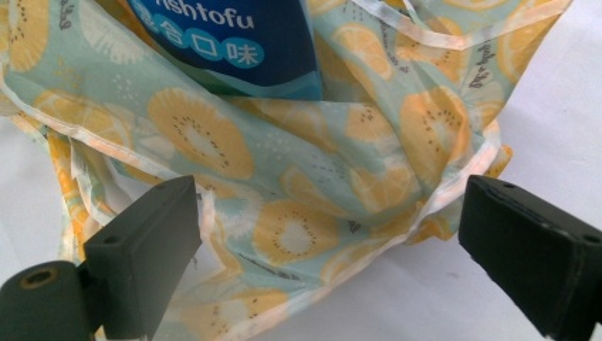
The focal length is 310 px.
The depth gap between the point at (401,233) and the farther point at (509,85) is 2.8 cm.
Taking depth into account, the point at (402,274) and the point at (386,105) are 9.9 cm apart.
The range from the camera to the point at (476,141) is 12.6 cm.
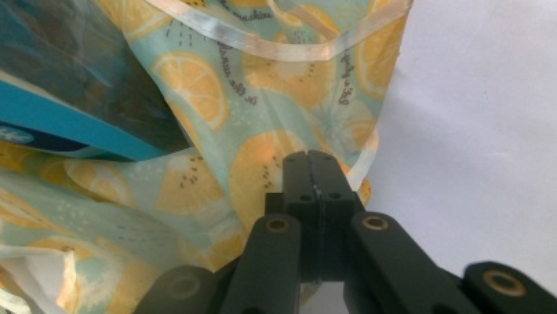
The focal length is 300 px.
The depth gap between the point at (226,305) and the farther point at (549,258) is 9.9 cm.
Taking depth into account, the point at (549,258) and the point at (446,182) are 5.9 cm apart.
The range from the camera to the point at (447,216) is 15.7 cm.
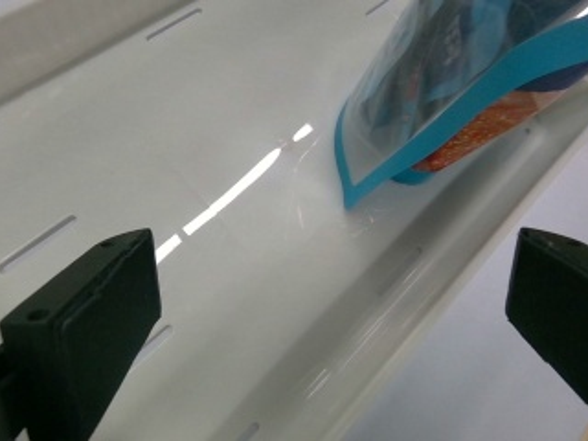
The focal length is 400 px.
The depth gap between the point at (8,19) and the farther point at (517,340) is 5.6 cm.
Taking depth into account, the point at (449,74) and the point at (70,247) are 16.6 cm apart.
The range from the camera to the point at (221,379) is 17.7 cm.
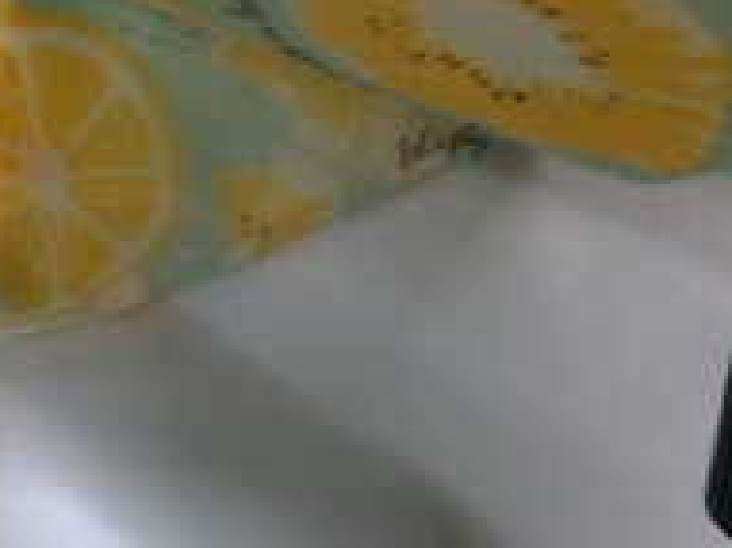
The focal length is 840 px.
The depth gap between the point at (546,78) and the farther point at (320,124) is 6.0 cm.
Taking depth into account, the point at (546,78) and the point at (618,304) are 8.5 cm apart.
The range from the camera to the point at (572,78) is 9.1 cm.
